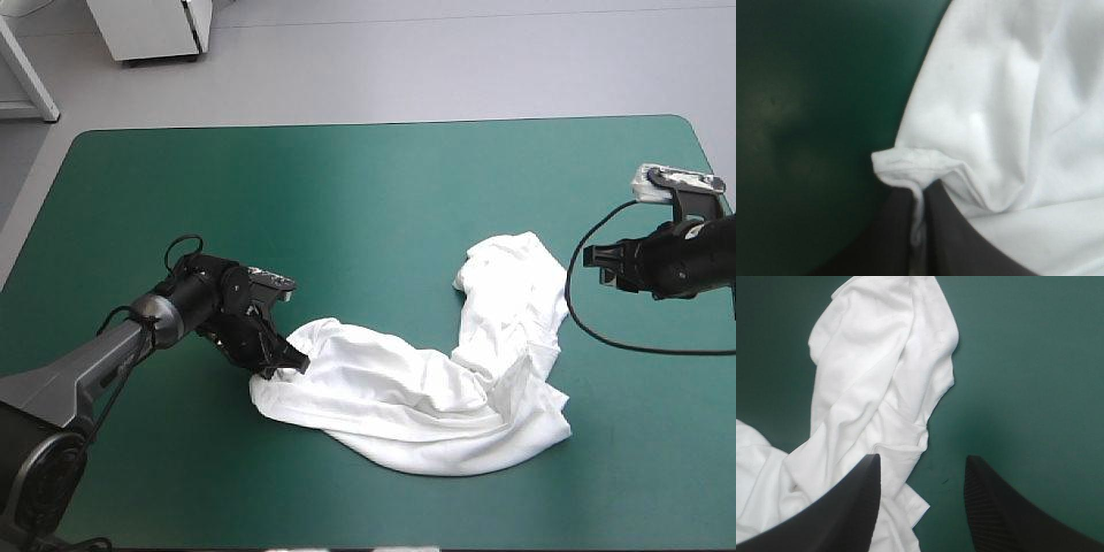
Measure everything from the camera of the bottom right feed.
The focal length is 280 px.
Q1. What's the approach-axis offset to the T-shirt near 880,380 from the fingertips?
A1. 20.1 cm.

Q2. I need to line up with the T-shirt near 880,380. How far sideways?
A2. 4.5 cm to the left.

